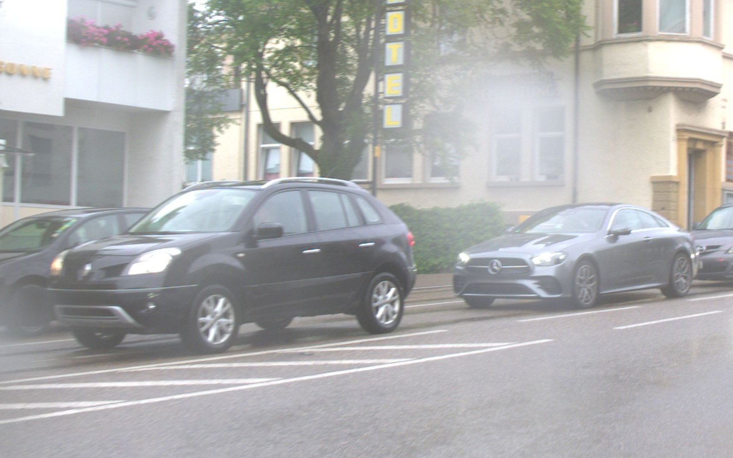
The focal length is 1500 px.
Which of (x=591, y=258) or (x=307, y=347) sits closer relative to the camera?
(x=307, y=347)

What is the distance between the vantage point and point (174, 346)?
48.1 feet

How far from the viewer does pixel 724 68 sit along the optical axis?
38577 mm

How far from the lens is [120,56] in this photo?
3144cm

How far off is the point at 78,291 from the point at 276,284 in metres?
1.91

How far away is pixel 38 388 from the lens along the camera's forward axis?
1113cm

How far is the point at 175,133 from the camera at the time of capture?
3303 centimetres

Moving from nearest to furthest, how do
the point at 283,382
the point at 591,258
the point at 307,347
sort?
the point at 283,382 → the point at 307,347 → the point at 591,258

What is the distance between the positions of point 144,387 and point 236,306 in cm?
323

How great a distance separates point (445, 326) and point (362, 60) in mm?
21912

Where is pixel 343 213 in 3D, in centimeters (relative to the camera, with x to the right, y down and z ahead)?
(-25, -17, 1653)

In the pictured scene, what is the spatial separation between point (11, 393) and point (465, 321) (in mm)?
7544

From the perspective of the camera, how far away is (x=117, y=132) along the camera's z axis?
113 ft

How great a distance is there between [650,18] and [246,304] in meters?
33.9

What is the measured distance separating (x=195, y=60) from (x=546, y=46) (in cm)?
960

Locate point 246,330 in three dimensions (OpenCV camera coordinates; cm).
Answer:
(-116, 98, 1448)

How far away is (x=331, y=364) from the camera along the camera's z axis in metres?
12.8

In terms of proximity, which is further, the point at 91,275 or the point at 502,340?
the point at 502,340

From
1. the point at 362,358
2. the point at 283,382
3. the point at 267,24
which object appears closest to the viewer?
the point at 283,382

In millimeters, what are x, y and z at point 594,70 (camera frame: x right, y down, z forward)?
(6051, -4184, 39835)

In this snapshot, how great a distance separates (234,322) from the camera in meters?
14.3

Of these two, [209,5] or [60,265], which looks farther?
[209,5]

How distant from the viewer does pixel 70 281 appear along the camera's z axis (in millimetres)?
14194
